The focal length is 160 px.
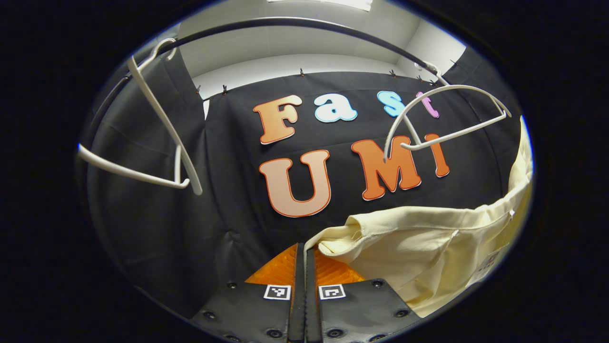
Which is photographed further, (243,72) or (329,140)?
(243,72)

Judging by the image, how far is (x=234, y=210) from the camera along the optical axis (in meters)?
0.651

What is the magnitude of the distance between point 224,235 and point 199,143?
1.868 ft

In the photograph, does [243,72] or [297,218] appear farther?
[243,72]

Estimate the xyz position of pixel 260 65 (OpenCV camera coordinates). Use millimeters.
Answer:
(-438, -1219, 1115)

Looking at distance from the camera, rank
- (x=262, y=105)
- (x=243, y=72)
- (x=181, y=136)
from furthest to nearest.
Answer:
(x=243, y=72)
(x=262, y=105)
(x=181, y=136)

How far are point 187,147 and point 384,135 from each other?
97.6 centimetres

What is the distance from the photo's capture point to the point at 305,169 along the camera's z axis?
65.4cm

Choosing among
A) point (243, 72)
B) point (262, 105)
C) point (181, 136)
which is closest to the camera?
point (181, 136)

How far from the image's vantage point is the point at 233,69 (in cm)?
105.8

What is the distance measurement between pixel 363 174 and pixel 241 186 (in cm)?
57.0

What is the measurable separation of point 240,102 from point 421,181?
111.9cm

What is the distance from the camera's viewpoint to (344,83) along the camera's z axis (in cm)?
79.2

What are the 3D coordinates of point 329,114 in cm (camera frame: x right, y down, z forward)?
(13.3, -34.2, 72.7)

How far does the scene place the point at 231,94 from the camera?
81.9 centimetres

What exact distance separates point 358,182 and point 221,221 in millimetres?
664

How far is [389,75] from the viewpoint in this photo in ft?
2.625

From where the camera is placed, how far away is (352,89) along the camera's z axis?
30.12 inches

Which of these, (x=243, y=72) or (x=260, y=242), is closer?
(x=260, y=242)

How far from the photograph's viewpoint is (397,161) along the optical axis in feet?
1.990

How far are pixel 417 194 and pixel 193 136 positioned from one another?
1159 mm

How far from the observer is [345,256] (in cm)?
9.7

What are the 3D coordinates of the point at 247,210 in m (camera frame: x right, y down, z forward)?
(-0.270, 0.203, 0.672)
